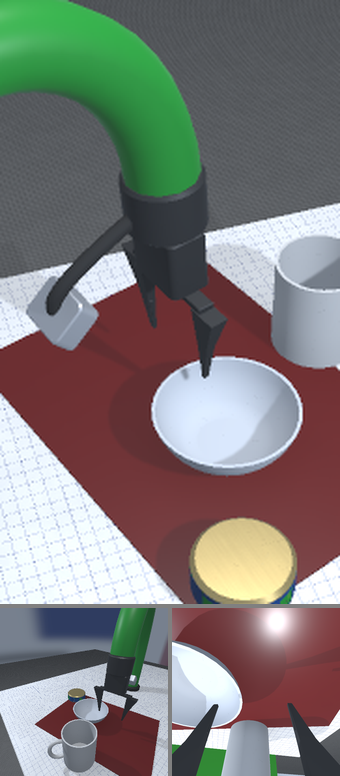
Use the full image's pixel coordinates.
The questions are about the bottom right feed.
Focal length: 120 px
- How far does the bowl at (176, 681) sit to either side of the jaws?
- left: 114 mm
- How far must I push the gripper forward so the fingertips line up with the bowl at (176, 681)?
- 49 mm
